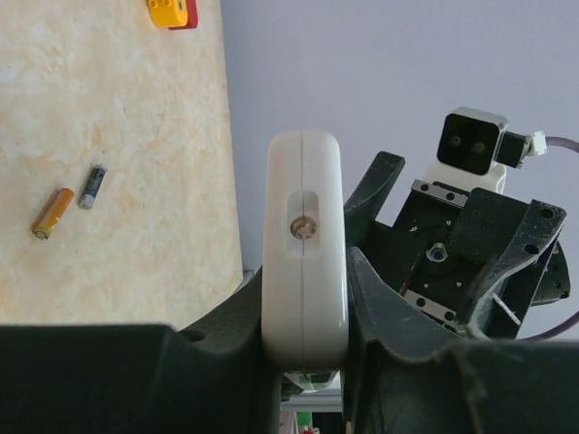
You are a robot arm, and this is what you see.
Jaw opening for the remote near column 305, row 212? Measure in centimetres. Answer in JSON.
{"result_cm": 1.7}
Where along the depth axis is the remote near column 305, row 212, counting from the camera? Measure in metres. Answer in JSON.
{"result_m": 0.090}
